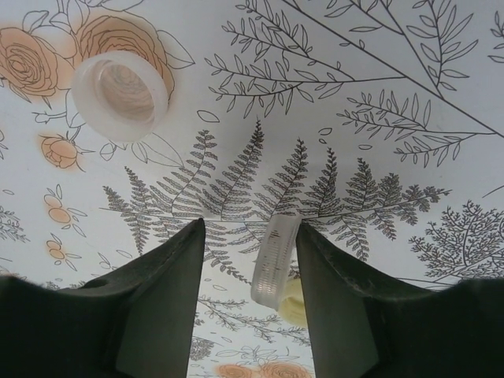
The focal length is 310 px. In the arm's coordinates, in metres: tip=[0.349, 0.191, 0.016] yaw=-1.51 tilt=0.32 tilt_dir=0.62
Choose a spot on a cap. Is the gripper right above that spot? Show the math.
Cap: pixel (276, 260)
Going straight down, the gripper lands at: (251, 222)
Error right in the picture ≈ 0.015 m
Error up in the picture ≈ 0.001 m
Picture right, in the arm's axes = (cos(yaw), sin(yaw)) = (cos(-1.51), sin(-1.51)) = (0.061, -0.998)
Picture up, in the arm's axes = (-sin(yaw), cos(yaw)) = (0.998, 0.061)
Move = error right × picture right + error up × picture up = 0.015 × (0.061, -0.998) + 0.001 × (0.998, 0.061) = (0.002, -0.015) m
New position = tip + move = (0.349, 0.191) + (0.002, -0.015) = (0.351, 0.176) m
Distance to move = √(0.002² + (-0.015)²) = 0.015 m
Lined up (within 0.02 m)? 0.015 < 0.02, so yes
